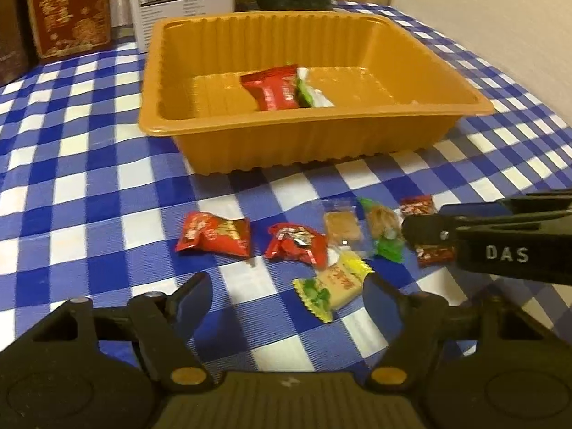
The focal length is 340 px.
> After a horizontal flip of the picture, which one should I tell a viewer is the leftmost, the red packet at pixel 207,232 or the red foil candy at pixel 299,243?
the red foil candy
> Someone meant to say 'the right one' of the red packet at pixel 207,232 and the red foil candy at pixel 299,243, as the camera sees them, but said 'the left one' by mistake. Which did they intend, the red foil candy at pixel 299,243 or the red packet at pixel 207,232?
the red foil candy
